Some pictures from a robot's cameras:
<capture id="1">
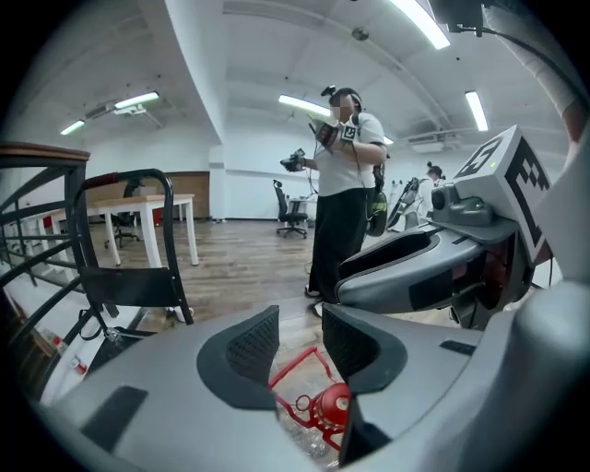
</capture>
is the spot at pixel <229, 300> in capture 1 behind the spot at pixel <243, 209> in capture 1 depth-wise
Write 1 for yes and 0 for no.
0

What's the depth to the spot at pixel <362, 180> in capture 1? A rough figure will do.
65 centimetres.

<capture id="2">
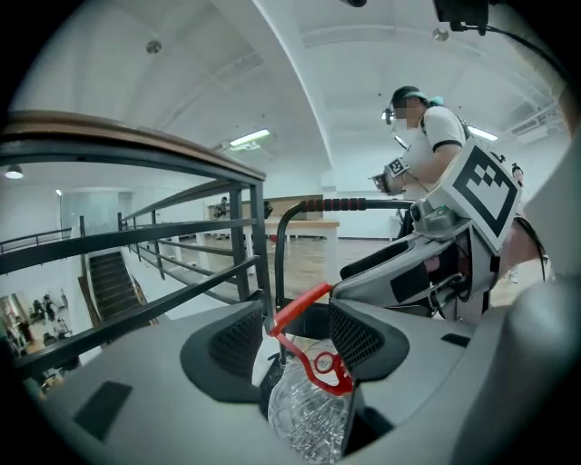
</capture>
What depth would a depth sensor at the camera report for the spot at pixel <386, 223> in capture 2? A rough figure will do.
355 centimetres.

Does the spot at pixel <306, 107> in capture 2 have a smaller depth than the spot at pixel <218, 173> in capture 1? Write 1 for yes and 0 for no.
1

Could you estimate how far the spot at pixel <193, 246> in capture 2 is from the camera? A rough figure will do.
87 centimetres.

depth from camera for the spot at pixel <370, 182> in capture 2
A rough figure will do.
347 centimetres.

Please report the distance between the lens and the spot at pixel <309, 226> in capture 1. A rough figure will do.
396 centimetres.

